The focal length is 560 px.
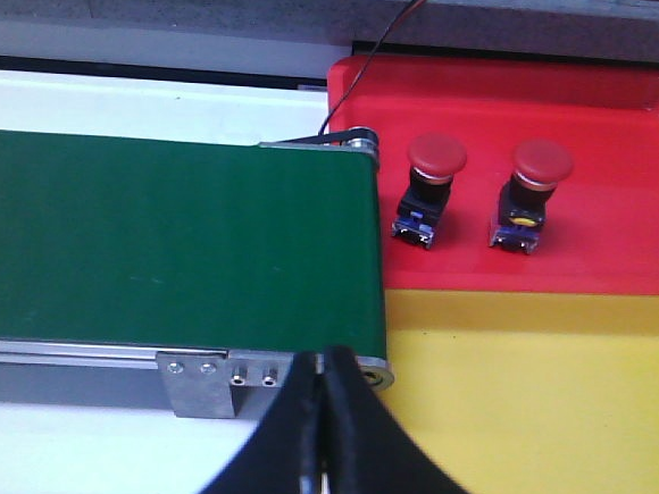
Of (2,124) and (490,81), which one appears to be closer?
(2,124)

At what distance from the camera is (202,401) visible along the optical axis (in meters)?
0.299

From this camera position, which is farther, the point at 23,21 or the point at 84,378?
the point at 23,21

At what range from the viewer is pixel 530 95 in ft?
1.690

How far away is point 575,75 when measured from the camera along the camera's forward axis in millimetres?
501

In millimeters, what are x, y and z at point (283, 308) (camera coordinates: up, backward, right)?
(-31, -284, -23)

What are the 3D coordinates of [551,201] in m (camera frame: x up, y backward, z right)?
(0.036, -0.444, 0.174)

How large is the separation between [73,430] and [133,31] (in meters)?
0.337

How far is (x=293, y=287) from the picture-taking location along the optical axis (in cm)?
29.2

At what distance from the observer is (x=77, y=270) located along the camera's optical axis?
28.9cm

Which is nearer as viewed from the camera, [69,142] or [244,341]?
[244,341]

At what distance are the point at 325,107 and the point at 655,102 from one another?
299 mm

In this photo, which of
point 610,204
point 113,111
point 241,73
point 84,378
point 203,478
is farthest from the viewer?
point 241,73

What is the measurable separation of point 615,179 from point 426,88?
0.578ft

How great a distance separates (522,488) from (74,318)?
24.5 centimetres

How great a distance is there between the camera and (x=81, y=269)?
0.290 meters

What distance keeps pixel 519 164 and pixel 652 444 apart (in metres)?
0.178

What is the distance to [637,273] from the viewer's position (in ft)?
1.316

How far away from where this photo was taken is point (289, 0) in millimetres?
447

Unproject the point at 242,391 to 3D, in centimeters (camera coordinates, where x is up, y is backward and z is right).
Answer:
(-8.4, -32.5, -5.0)

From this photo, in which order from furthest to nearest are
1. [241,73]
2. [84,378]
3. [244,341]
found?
[241,73] → [84,378] → [244,341]

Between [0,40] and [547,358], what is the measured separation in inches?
20.28

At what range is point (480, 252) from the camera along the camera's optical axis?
405 millimetres
